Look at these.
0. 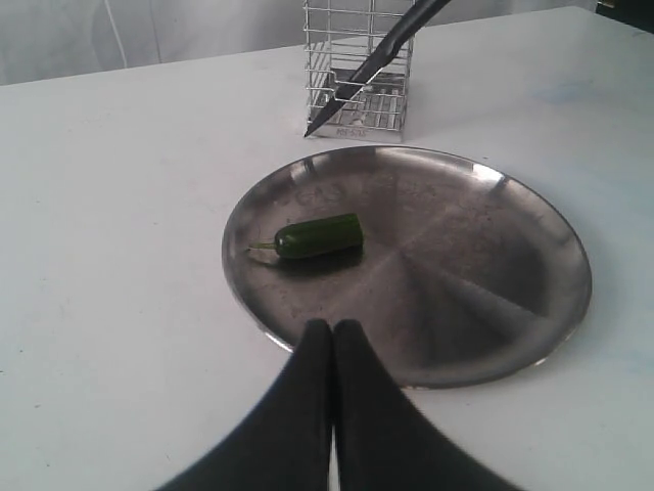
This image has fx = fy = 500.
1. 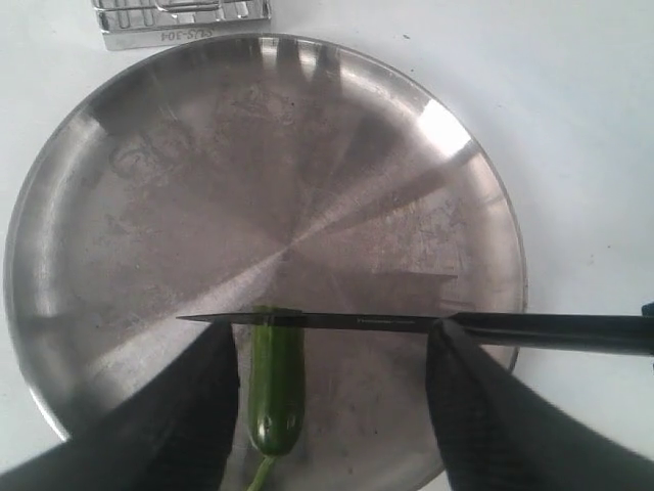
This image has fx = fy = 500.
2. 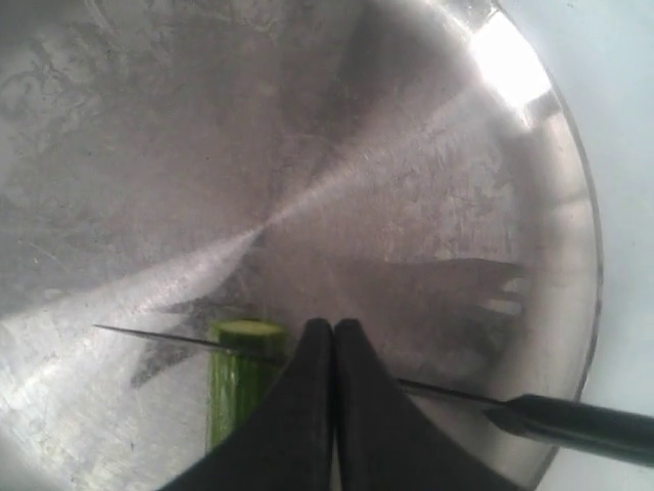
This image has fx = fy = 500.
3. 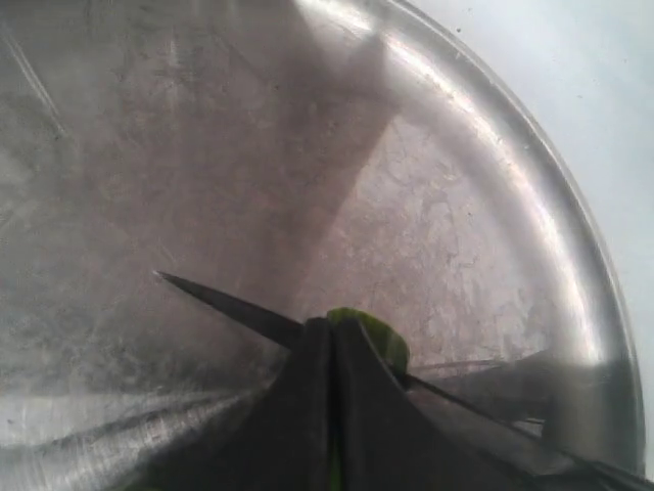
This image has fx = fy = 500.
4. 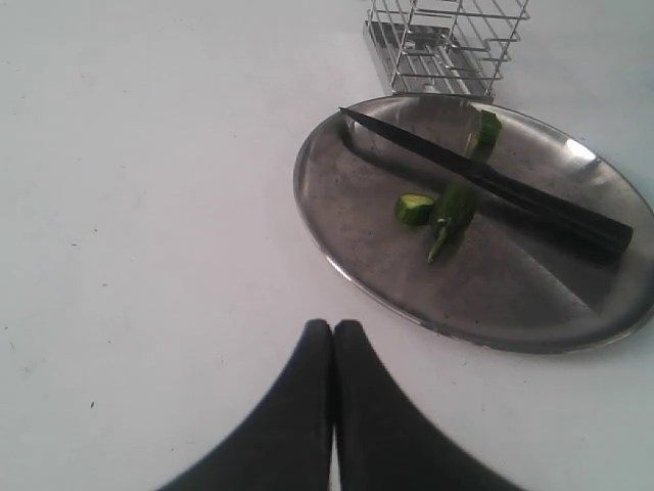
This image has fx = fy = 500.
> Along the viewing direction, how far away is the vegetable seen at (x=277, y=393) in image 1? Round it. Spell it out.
twenty-two centimetres
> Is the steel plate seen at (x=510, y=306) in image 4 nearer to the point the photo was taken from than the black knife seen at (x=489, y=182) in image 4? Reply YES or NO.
YES
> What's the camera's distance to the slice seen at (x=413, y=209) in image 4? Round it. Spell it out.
thirty-four centimetres
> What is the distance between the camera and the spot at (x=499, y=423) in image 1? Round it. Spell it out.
eight centimetres
